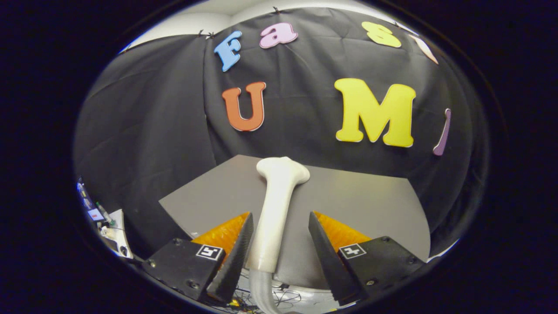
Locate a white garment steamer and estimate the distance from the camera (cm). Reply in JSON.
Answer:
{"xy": [279, 187], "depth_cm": 22.1}

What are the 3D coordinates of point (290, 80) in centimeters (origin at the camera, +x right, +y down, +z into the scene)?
(3.5, -40.9, 53.6)

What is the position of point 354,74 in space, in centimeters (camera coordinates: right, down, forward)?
(30.2, -41.0, 42.3)

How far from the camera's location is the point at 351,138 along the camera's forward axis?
558 mm

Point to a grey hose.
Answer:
[261,288]

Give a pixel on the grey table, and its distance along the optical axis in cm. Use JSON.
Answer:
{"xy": [370, 205], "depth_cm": 22.0}

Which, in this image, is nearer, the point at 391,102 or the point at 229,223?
the point at 229,223

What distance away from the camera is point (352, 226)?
7.12 inches

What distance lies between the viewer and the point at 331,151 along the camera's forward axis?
0.622 m

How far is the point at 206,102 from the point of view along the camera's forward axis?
0.690 meters

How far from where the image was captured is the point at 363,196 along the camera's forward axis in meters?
0.250

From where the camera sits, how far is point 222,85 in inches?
25.66

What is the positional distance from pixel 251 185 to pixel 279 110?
456mm

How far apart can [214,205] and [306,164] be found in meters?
0.531

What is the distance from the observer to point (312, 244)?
159 millimetres

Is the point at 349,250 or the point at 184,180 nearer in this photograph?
the point at 349,250

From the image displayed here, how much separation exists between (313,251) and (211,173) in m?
0.350

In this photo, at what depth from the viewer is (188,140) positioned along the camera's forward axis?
0.676m

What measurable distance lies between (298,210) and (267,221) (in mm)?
86

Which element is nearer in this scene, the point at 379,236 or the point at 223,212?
the point at 379,236
